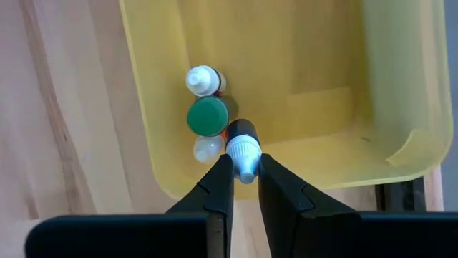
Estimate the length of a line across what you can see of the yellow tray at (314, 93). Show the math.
Actual span ≈ 13.4 cm
Opposite edges: (140, 99), (449, 80)
Apparent span = √((449 - 140)² + (99 - 80)²) = 310 px
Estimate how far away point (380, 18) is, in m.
0.126
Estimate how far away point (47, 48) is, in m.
0.181
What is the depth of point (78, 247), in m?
0.035
